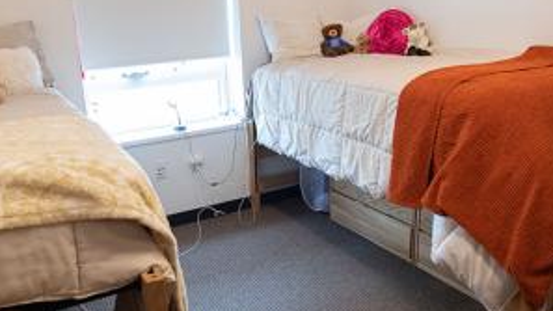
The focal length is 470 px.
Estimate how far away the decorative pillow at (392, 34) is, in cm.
287.7
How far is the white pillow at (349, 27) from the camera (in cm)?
310.7
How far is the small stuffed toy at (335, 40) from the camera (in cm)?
301.6
